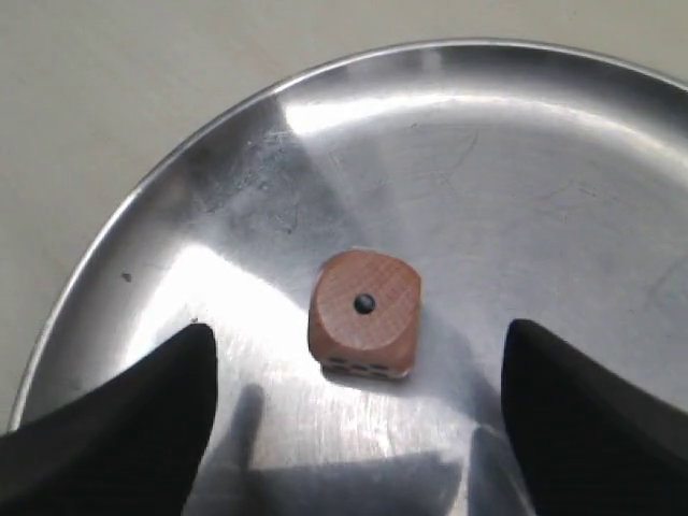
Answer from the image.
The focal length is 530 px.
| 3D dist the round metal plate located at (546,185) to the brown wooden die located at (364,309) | 8cm |
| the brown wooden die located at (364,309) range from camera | 13cm |
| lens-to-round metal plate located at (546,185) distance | 17cm |
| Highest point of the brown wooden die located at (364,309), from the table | 3cm |
